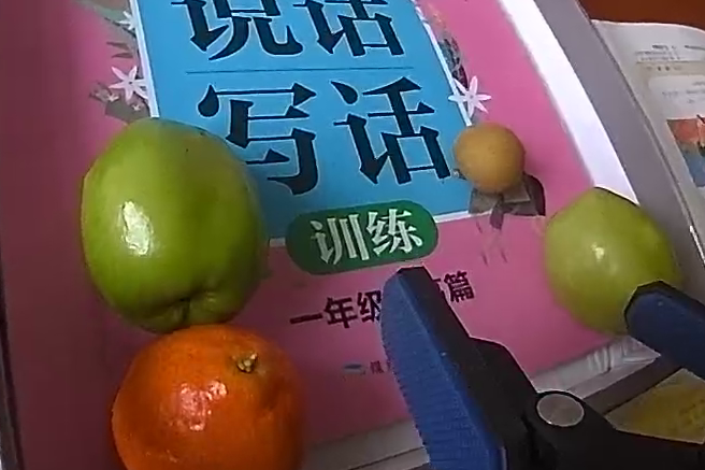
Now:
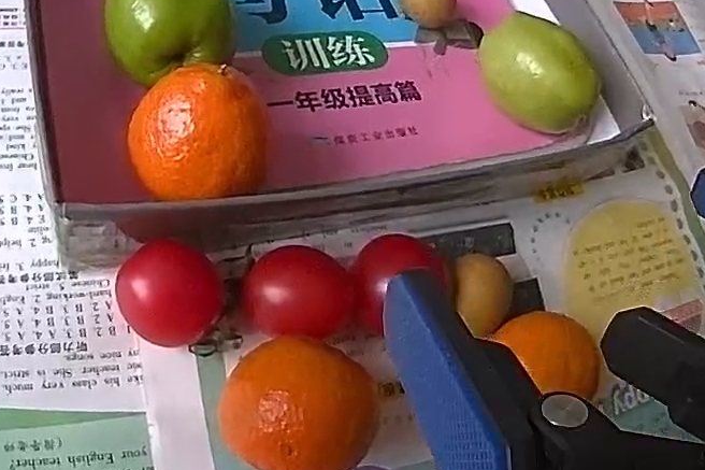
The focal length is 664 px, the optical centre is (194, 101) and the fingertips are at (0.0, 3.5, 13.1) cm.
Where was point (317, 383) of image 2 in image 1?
out of view
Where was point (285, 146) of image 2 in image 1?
[312, 386]
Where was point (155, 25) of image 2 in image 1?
[155, 257]
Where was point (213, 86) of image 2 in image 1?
[232, 400]
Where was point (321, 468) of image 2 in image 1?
out of view
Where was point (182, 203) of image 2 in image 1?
out of view
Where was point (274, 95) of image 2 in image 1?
[300, 305]
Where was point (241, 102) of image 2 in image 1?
[274, 413]
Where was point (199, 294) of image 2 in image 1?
out of view
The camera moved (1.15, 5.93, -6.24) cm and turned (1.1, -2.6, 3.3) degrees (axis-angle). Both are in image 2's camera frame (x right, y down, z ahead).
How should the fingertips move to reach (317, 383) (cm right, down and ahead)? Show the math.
Same point in image 1: out of view, so can't triangulate
Depth by eye ≈ 14.4 cm
Right of the camera ≈ 2.9 cm
Down from the camera ≈ 6.6 cm
From the fingertips = (right, down, depth) - fingertips = (2.9, 6.6, 14.4) - (0.0, 3.5, 13.1) = (2.9, 3.1, 1.3) cm
Would the fingertips close on that exact spot? no
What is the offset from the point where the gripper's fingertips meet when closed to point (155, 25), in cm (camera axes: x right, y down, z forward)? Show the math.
Same point in image 1: (155, 257)
Lens distortion: small
Without the rotation = (155, 257) rotated by (-1.1, 2.6, -3.3) degrees = (194, 271)
Parallax in y = 271 - 25 = 246 px
Pixels from centre = 271 - 101 = 170 px
Depth = (focal length × move down - pixels from centre × move ahead) / parallax = (664 × 5.93 - 170 × (-6.24)) / 246 = (3937.52 - (-1060.8)) / 246 = 4998.32 / 246 = 20.3 cm
Right of the camera = (x - centre x) × depth / focal length = (155 - 194) × 20.3 / 664 = -1.2 cm
Down from the camera = (y - centre y) × depth / focal length = (25 - 101) × 20.3 / 664 = -2.3 cm
From the fingertips = (right, down, depth) - fingertips = (-1.2, -2.3, 20.3) - (0.0, 3.5, 13.1) = (-1.2, -5.8, 7.2) cm
Would the fingertips close on that exact spot? no
